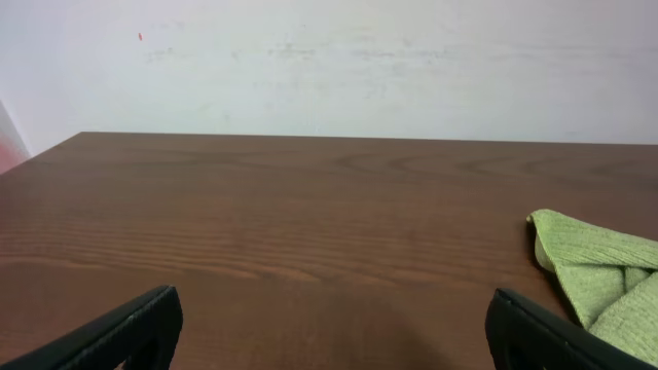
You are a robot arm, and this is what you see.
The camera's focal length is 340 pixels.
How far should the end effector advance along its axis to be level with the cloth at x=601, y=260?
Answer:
0.195 m
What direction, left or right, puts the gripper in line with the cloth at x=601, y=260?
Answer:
right
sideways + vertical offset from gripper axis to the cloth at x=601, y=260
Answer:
0.272 m to the right, then 0.141 m down
